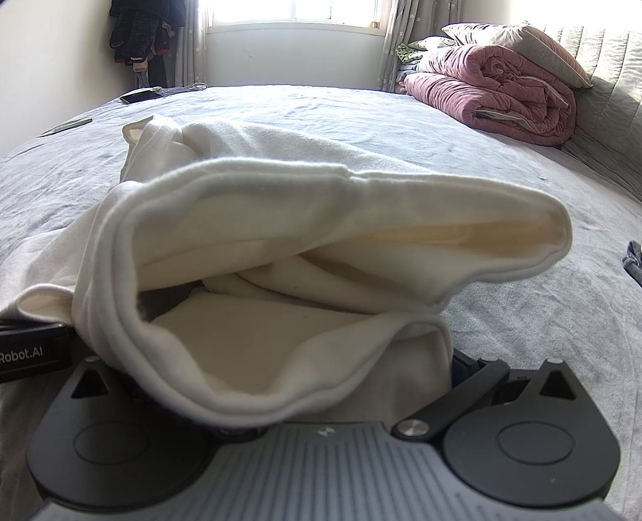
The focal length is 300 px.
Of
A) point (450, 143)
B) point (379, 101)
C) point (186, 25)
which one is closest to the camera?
point (450, 143)

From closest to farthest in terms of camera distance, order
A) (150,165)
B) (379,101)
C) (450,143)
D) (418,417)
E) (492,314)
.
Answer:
(418,417), (150,165), (492,314), (450,143), (379,101)

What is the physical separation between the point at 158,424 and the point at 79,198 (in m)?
0.321

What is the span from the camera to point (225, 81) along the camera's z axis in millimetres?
2105

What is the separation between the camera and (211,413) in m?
0.055

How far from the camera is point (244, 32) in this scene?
1.884 metres

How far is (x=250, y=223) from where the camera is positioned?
7.5 cm

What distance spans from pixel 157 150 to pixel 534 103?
1124 mm

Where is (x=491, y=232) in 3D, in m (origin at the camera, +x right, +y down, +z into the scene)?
(0.056, -0.009, 0.088)

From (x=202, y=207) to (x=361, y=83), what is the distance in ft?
8.272

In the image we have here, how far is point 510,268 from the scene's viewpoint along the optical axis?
0.081 m

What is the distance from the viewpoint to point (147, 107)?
0.824 m

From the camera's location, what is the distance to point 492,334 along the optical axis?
148 mm

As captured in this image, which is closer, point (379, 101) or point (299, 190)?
point (299, 190)

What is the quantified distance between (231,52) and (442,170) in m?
2.397

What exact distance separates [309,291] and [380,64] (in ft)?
7.952

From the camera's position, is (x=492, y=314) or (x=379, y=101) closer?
(x=492, y=314)

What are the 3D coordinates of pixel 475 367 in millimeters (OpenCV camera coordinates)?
(47, 32, 80)

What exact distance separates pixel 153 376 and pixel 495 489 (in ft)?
0.225

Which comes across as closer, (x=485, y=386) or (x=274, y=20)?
(x=485, y=386)

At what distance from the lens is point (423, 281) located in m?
0.085

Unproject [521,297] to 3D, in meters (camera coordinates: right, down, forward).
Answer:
(0.136, 0.025, 0.173)

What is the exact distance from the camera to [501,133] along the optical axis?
2.578 feet
